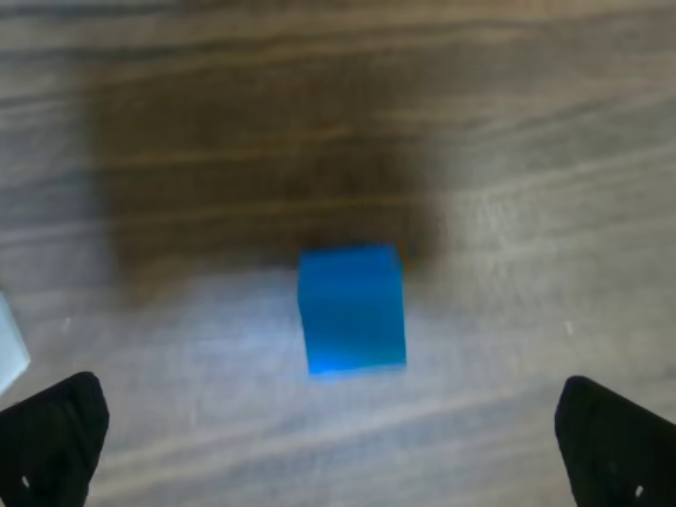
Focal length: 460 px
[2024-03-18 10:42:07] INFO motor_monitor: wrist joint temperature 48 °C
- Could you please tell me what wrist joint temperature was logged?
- 48 °C
- What's the straight distance from the blue cube near (352, 310) over to pixel (59, 159)?
- Approximately 3.5 inches.
- Pixel (59, 159) and pixel (661, 442): which is further from the camera?
- Farther: pixel (59, 159)
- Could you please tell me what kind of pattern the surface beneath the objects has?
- Streaky wood grain
- Work out how far the table near (589, 168) is from the camera's viewpoint.
- Roughly 5.1 inches from the viewpoint.
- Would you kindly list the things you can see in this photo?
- Blue cube, two black gripper fingers, pale object at left edge, wooden surface
- what depth is the blue cube near (352, 310) at
- 4.5 inches or so.
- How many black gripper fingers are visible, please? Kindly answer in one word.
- Two
